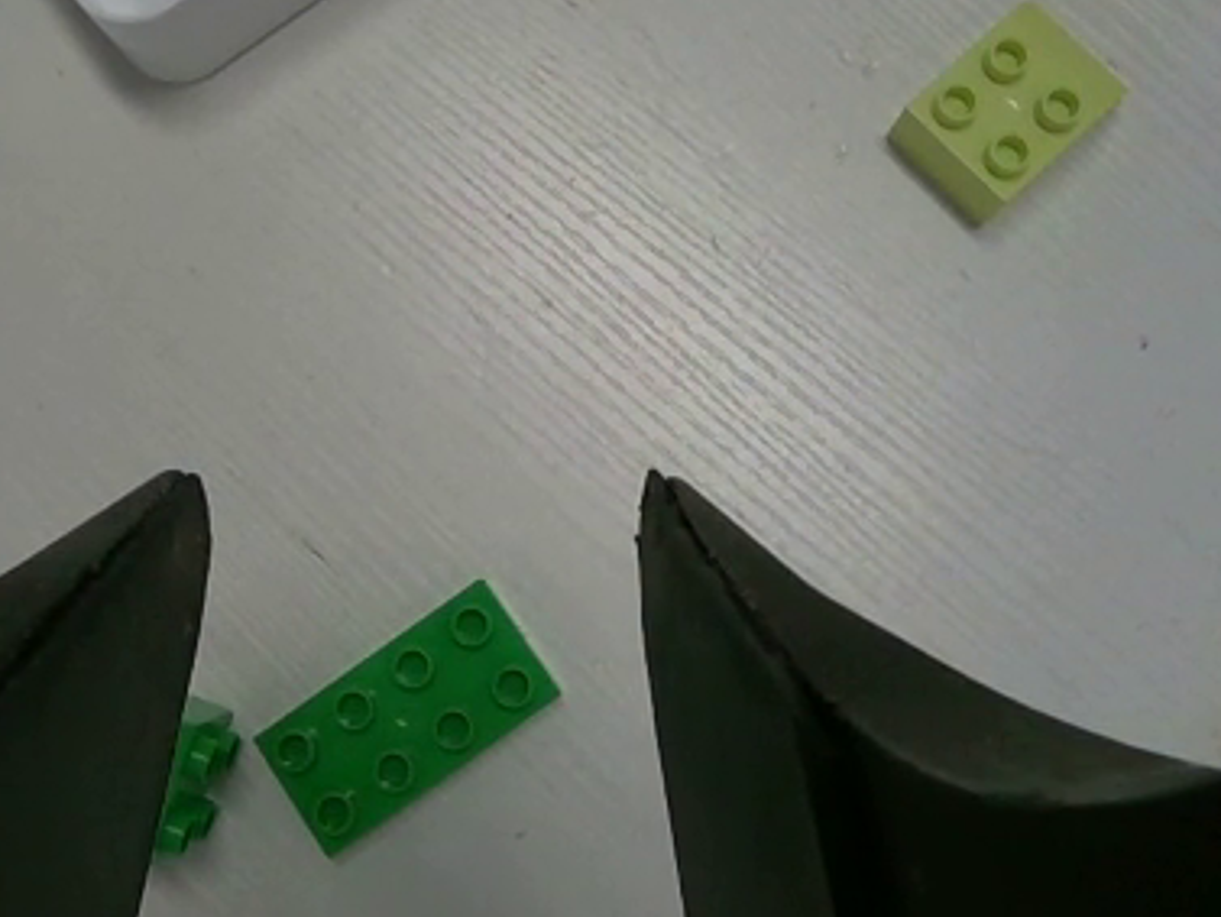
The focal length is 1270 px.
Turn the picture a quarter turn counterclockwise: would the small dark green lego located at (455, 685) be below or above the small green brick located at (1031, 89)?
Below
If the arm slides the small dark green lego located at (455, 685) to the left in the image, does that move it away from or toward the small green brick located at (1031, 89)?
Away from
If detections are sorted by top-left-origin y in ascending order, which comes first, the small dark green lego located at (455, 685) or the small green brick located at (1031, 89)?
The small green brick
